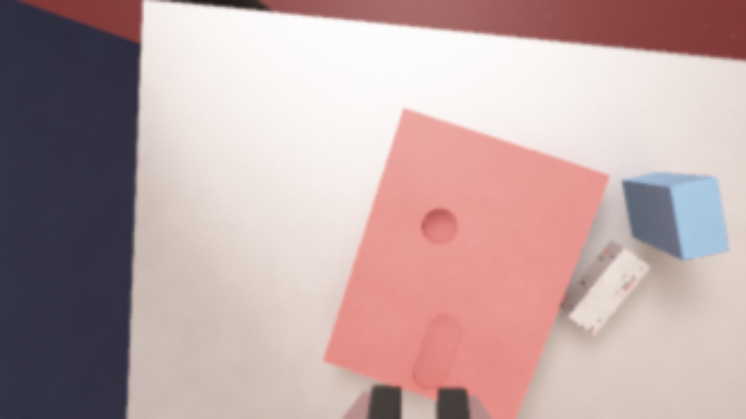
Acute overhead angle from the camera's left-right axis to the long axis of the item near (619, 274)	55 degrees
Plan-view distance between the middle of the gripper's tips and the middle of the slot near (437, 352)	10.6 cm
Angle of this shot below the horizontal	80 degrees
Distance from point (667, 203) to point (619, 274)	8.5 cm
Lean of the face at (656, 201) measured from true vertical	0 degrees
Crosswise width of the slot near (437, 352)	2.9 cm
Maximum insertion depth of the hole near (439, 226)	1.5 cm
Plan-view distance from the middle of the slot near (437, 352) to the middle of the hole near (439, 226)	10.4 cm
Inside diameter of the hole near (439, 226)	2.9 cm
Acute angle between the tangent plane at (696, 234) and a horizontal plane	0 degrees
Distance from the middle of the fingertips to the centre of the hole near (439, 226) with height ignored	0.5 cm
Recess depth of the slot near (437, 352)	0.6 cm
